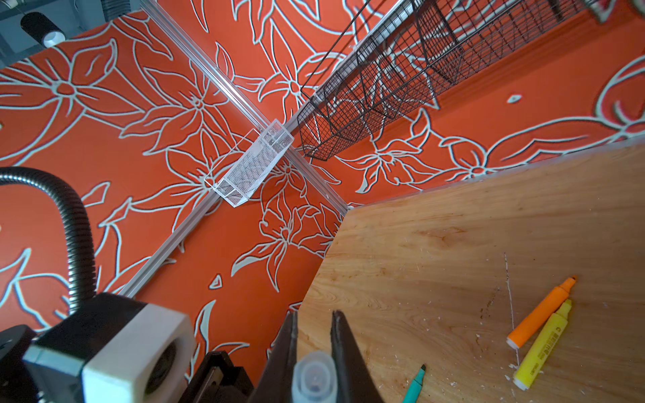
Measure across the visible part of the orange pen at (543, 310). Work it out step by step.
True size ≈ 12.2 cm
Endpoints: (510, 345), (576, 277)
Apparent size = sqrt((576 - 510)^2 + (345 - 277)^2) = 95 px
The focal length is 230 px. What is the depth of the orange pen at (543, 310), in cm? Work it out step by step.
Distance from the camera = focal length * true size / apparent size = 230 * 12.2 / 95 = 29.5 cm
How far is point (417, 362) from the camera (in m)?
0.381
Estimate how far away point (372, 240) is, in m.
0.685
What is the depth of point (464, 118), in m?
0.495
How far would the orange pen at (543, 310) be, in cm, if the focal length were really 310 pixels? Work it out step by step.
Distance from the camera = focal length * true size / apparent size = 310 * 12.2 / 95 = 39.8 cm
